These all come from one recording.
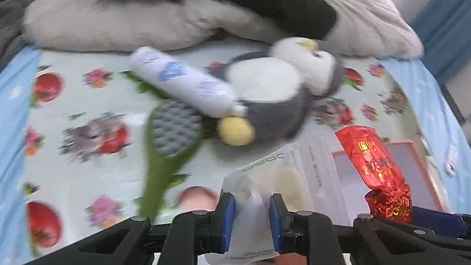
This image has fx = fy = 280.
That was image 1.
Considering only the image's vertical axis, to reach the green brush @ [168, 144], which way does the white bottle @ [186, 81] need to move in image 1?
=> down
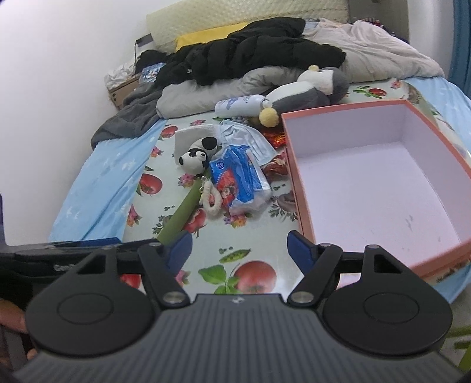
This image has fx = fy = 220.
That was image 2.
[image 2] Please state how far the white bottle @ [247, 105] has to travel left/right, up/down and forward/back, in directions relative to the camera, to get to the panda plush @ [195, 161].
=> 119 millimetres left; 154 millimetres down; 65 millimetres back
